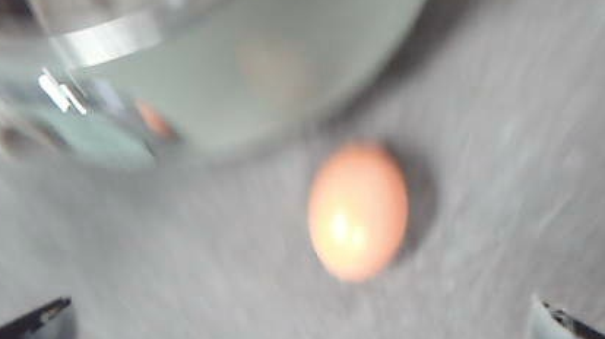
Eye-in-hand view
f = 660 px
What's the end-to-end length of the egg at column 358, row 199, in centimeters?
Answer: 6.1 centimeters.
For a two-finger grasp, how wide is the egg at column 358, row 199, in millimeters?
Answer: 43 millimeters.
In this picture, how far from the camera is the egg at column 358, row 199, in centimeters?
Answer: 27.4 centimeters.
